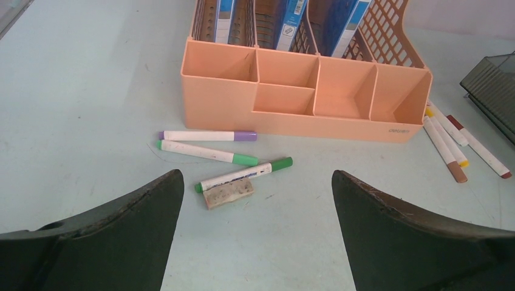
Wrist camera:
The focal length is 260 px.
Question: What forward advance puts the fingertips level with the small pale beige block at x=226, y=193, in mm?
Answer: 60

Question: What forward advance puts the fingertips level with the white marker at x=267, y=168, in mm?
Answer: 99

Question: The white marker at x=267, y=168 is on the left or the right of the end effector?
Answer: right

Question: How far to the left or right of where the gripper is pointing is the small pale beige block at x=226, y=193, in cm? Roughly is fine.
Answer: 3 left

